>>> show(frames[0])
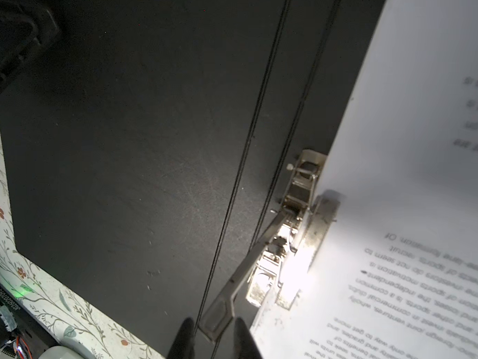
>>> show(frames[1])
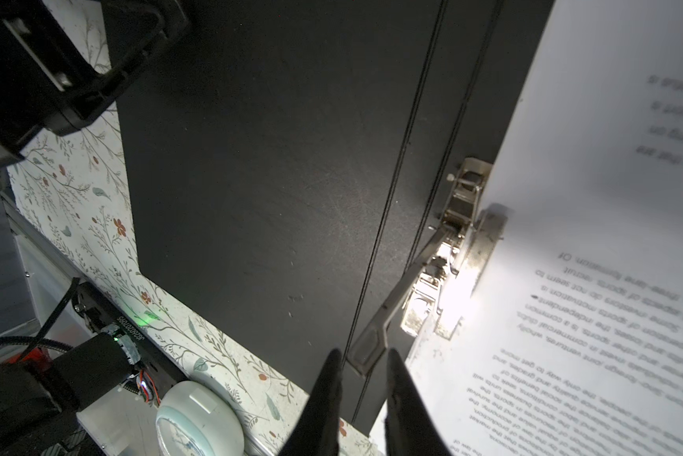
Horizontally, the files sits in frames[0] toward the right.
